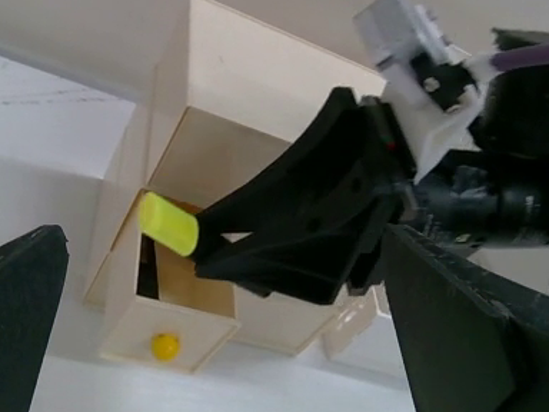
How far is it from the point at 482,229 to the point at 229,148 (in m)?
0.17

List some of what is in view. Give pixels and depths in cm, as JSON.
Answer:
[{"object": "drawer", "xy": [173, 318], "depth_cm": 35.8}]

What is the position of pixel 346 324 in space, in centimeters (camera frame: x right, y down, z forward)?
(7.3, 12.0, 58.7)

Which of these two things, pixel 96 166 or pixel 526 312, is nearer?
pixel 526 312

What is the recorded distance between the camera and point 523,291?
0.318 feet

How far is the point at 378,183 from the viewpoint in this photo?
0.26m

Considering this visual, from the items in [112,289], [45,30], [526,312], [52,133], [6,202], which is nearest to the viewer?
[526,312]

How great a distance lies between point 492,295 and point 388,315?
18.84 inches

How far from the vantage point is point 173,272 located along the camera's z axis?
0.46 metres

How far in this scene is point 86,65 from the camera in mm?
711

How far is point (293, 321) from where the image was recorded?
54.0 cm

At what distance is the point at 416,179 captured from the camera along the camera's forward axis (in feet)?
0.87

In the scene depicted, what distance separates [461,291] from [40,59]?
2.329ft

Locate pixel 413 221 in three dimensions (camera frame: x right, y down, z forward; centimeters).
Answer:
(6.7, 0.7, 27.4)

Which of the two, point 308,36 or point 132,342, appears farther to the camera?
point 308,36

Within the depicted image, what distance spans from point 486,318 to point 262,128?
0.987 feet

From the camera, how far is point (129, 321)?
13.99 inches

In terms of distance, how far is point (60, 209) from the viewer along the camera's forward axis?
55.1 cm
